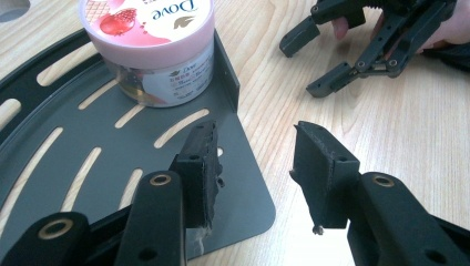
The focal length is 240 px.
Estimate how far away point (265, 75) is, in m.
0.243
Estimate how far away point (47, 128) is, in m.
0.201
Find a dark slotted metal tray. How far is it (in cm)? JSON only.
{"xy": [85, 132], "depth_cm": 20.1}
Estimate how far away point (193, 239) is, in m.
0.167
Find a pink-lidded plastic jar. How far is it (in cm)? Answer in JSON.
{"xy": [151, 34], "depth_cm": 16.1}
